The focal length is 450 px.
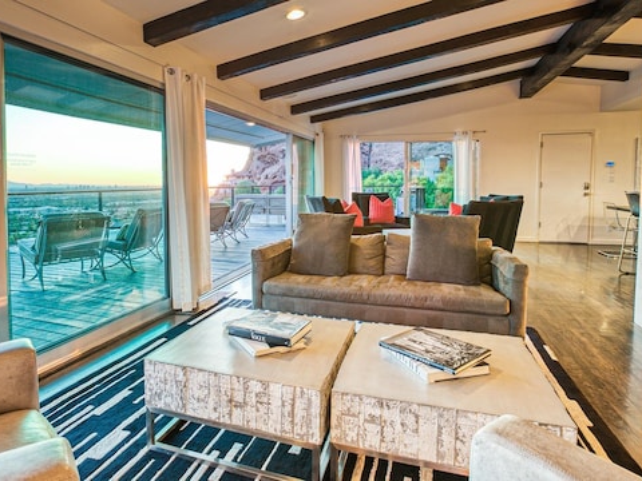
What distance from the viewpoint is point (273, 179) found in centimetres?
1005

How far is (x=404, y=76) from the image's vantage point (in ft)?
21.1

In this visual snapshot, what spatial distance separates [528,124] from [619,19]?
13.6 ft

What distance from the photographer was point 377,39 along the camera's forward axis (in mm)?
4535

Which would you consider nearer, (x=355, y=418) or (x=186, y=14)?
(x=355, y=418)

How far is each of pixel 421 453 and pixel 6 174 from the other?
7.88ft

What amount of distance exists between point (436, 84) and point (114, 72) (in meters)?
5.74

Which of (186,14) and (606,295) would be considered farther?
(606,295)

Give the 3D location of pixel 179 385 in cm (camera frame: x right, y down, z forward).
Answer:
(-55, 57, 172)

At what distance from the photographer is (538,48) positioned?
19.9 feet

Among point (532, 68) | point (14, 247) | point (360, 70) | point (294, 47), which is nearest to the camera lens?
point (14, 247)

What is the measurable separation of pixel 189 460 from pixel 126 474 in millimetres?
237

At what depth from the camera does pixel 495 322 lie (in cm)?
284

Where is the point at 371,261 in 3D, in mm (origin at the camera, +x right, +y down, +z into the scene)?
(369, 156, 3427)

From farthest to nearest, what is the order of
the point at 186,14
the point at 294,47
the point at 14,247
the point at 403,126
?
the point at 403,126 > the point at 294,47 > the point at 186,14 > the point at 14,247

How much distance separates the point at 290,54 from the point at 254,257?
6.68 feet

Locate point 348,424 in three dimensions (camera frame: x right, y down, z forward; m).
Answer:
(0.09, 0.63, 1.55)

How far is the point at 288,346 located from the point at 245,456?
467 mm

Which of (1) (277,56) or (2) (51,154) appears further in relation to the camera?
(1) (277,56)

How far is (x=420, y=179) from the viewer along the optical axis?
29.3 feet

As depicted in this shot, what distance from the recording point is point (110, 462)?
1.70 metres

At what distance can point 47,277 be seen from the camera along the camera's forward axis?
2.65 metres

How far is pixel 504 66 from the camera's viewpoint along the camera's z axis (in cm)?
650
